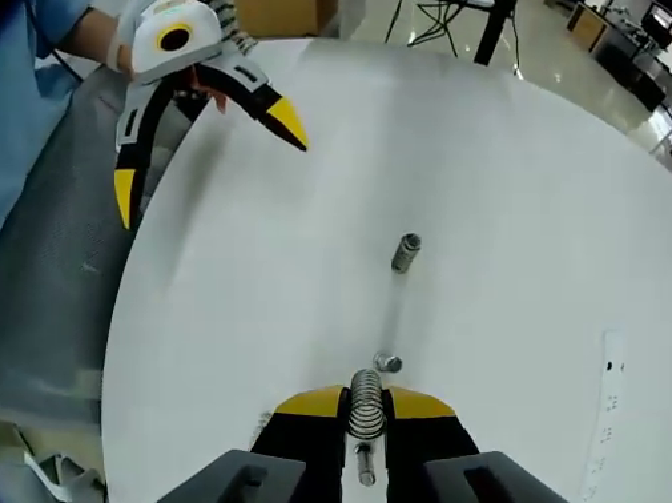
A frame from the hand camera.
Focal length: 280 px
[INFO] estimated depth of the point at (554,96): 356 millimetres.
[INFO] the point at (124,343) depth value: 230 millimetres.
[INFO] further back: the point at (339,45) or the point at (314,200): The point at (339,45).
[INFO] camera range to the point at (467,167): 288 millimetres.
[INFO] estimated depth of the point at (383,325): 230 millimetres.
[INFO] distance between the point at (333,285) and the point at (339,45): 416 millimetres.
[INFO] measured depth of the point at (333,285): 245 millimetres.
